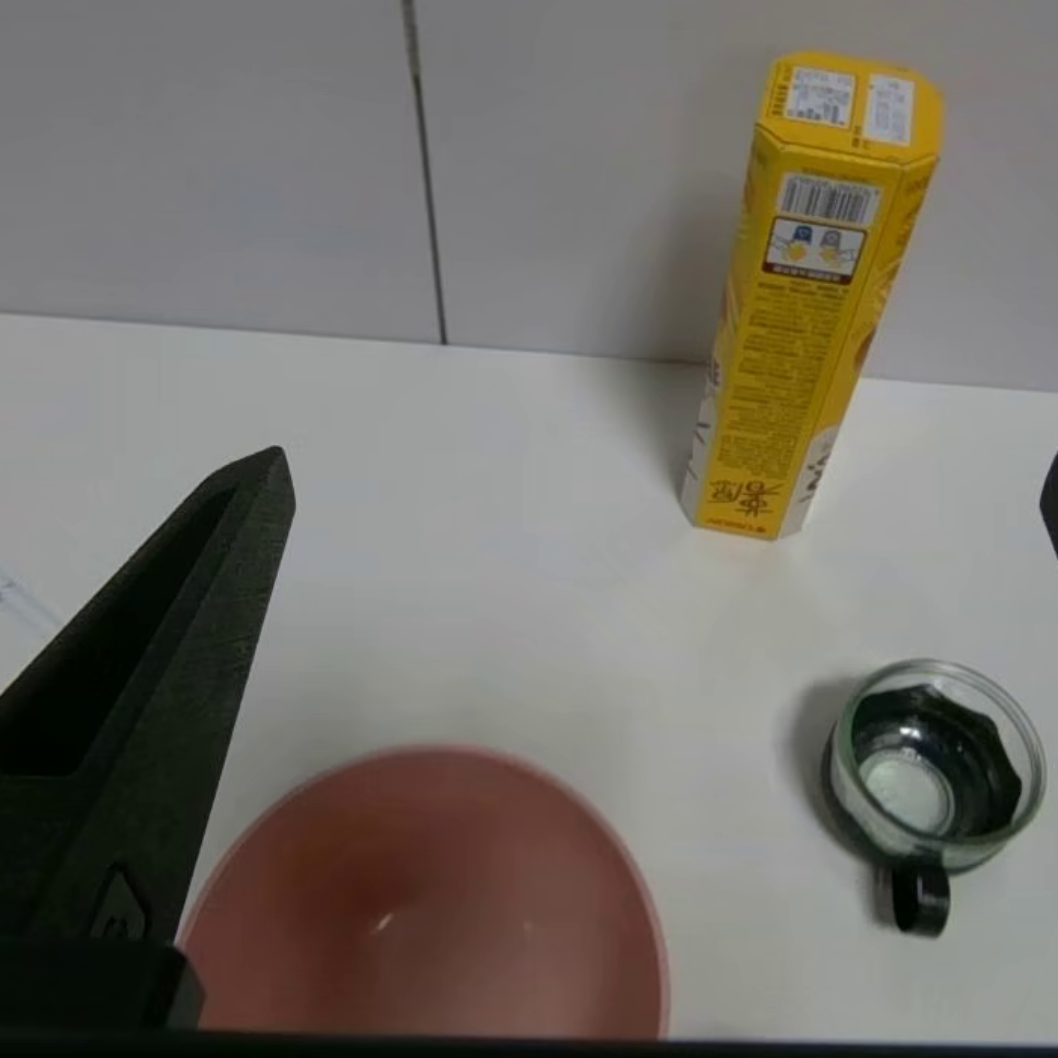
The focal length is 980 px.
width of the carton?
5.9 centimeters.
Looking at this photo, what's the depth of the carton?
35.5 centimeters.
